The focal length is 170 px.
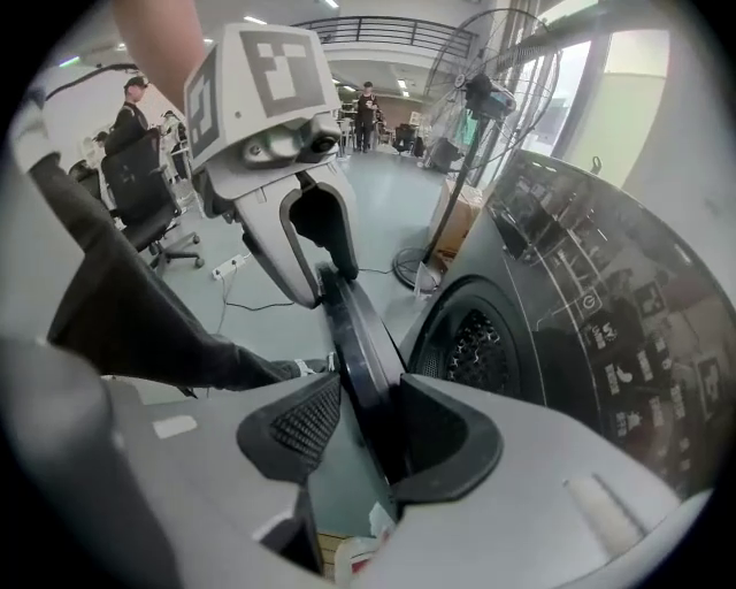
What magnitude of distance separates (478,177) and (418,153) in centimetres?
193.3

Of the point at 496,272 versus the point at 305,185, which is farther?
the point at 496,272

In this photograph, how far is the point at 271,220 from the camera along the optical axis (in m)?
0.100

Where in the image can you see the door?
(351, 334)

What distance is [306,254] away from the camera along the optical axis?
1140mm

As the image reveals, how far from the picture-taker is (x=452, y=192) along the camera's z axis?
74.7cm

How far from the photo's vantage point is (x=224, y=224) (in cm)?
123.1

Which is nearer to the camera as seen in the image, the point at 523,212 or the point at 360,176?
the point at 523,212

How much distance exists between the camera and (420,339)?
0.519 meters

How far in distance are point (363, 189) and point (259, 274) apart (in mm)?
1608

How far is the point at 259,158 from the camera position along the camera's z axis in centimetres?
7.6

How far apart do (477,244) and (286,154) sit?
1.077ft

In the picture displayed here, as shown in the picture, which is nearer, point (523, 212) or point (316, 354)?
point (523, 212)

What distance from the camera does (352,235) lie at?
6.27 inches

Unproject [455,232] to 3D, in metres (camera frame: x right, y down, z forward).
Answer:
(0.574, -0.377, 1.075)

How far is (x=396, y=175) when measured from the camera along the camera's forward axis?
247.4cm

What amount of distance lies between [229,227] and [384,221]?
4.565ft

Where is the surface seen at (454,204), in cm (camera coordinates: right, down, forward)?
(42.5, -42.9, 78.1)
